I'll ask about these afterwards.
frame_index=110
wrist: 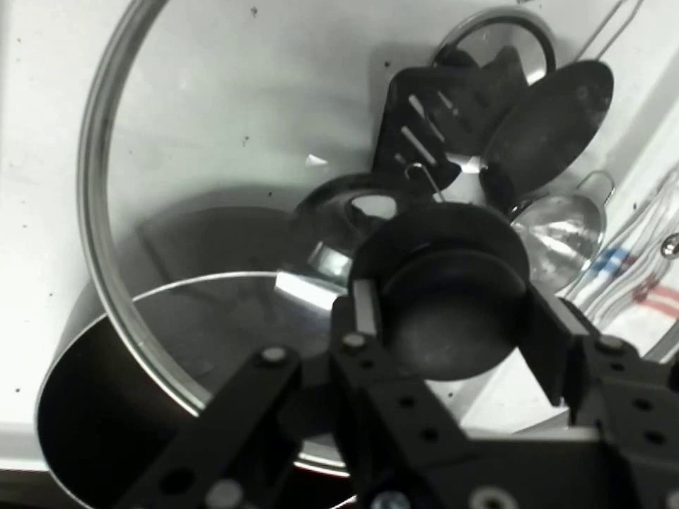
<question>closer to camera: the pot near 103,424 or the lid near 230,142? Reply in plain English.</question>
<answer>The lid is nearer the lens.</answer>
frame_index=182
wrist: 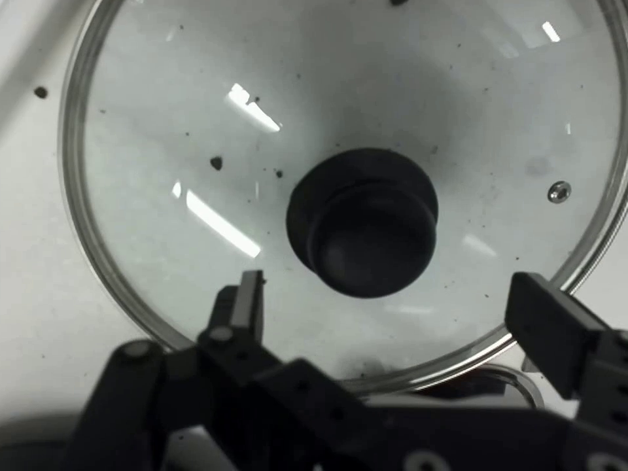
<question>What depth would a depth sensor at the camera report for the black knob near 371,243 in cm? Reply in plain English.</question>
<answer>The camera is 17.2 cm from the black knob near 371,243.</answer>
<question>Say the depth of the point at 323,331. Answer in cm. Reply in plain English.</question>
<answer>Looks like 26.1 cm.</answer>
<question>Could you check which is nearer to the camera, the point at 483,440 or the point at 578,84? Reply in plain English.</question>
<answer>Looks like the point at 483,440.</answer>
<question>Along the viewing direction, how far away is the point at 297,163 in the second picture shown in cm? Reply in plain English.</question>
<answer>Estimated at 21.4 cm.</answer>
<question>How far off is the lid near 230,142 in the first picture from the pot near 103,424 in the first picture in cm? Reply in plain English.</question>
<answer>Roughly 24.5 cm.</answer>
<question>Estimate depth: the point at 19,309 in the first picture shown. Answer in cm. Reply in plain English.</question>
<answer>38.9 cm or so.</answer>
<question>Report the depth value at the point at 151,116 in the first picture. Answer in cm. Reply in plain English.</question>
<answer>That's 33.1 cm.</answer>
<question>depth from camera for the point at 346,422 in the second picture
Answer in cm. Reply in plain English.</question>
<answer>Its depth is about 8.4 cm.</answer>
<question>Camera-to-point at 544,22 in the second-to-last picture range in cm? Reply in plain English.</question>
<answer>Roughly 33.8 cm from the viewpoint.</answer>
